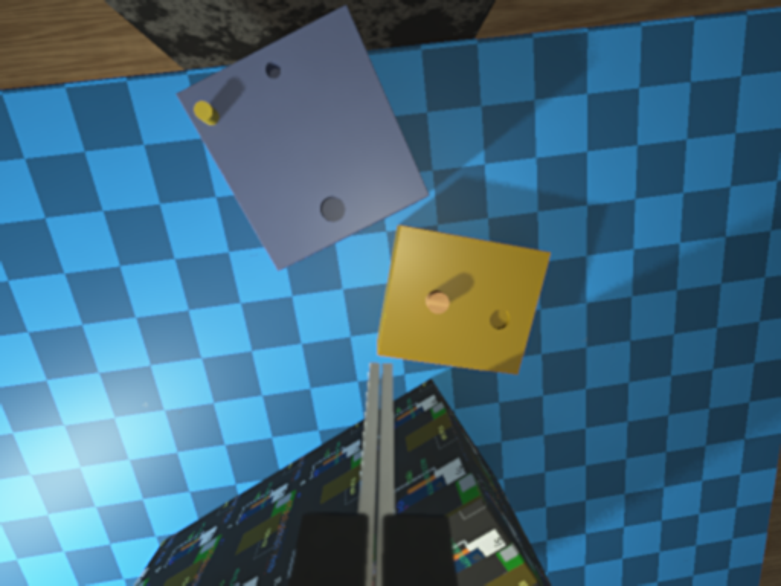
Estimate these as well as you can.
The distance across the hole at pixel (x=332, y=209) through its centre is 13 millimetres.
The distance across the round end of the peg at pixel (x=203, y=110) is 8 millimetres.
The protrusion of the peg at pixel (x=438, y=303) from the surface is 9 millimetres.
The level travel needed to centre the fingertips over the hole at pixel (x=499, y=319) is 84 millimetres.
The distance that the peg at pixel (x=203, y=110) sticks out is 7 millimetres.
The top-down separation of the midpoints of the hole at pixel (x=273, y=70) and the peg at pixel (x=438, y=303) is 146 millimetres.
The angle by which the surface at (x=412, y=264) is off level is 0°.
